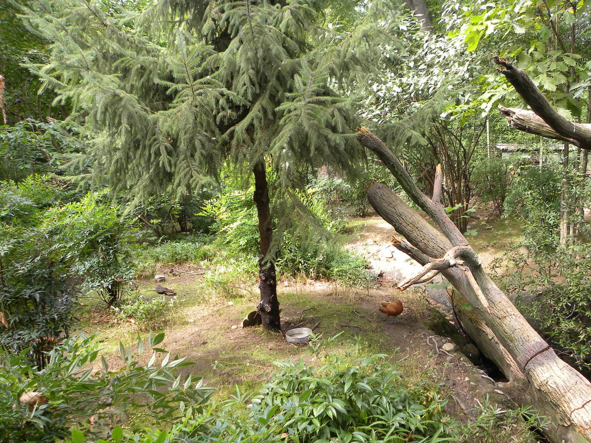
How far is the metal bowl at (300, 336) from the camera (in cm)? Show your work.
Edge pixels: (285, 334), (311, 334)
True span ≈ 32.5 cm
Span in the image = 311 - 285 = 26 px
Focal length ≈ 500 px
Depth = focal length × true span / span in the image = 500 × 32.5 / 26 = 625.0 cm
